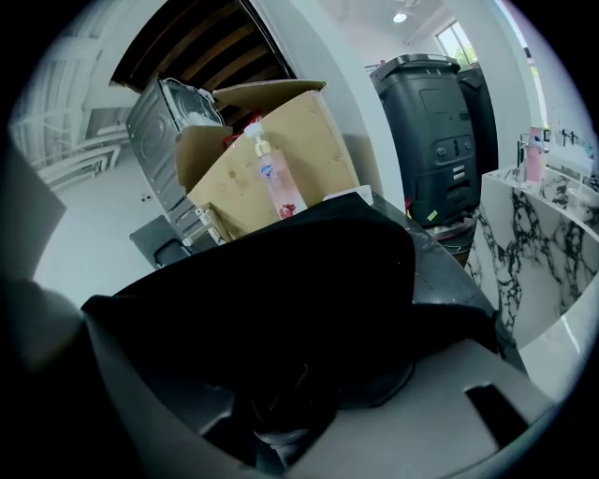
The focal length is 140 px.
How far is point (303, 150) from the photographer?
310 mm

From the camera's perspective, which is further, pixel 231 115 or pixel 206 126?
pixel 231 115

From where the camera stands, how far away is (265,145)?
26.6cm

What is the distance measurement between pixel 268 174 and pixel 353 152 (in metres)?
0.693

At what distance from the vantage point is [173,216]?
2.606 ft

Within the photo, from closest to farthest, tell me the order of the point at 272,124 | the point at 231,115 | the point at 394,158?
1. the point at 272,124
2. the point at 394,158
3. the point at 231,115

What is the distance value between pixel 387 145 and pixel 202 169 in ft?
2.494

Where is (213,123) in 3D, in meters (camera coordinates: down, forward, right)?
(-0.779, 0.728, -0.588)

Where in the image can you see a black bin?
[435, 131]

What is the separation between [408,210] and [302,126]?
0.748 metres

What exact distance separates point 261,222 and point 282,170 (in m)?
0.213

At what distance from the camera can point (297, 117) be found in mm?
263

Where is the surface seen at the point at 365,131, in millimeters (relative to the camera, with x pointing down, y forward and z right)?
(-409, 448, 257)

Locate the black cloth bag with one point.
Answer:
[280, 271]

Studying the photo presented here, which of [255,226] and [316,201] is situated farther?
[255,226]

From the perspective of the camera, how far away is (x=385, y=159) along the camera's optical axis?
0.476 meters

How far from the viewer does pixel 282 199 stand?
1.018 ft

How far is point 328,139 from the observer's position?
0.294m

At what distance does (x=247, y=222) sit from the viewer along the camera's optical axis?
1.501 feet

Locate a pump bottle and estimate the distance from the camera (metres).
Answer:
(271, 177), 0.287 metres
